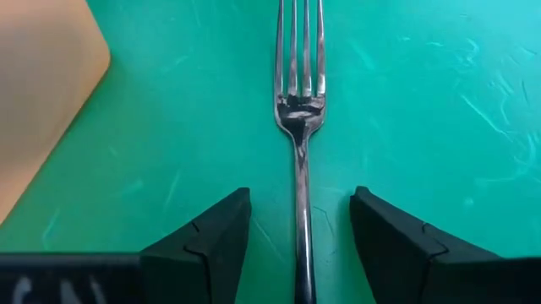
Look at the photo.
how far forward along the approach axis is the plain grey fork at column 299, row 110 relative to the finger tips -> About 0.027 metres
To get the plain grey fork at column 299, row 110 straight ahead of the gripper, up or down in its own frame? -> Up
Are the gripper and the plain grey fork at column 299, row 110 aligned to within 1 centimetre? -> No
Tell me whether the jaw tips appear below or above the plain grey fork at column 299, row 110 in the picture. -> Below
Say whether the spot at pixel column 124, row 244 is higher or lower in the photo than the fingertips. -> Lower
